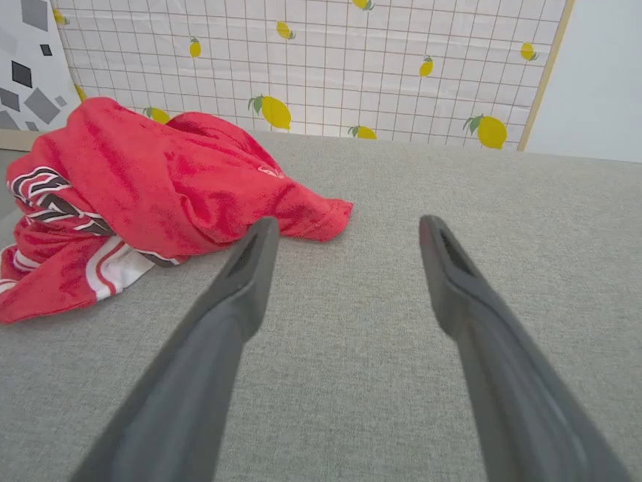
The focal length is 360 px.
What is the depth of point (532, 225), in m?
0.316
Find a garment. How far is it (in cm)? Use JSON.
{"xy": [142, 192], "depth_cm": 22.5}
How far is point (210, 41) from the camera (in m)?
0.904
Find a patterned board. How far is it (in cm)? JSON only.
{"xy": [385, 44], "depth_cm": 87.3}
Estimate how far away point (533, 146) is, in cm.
116.8
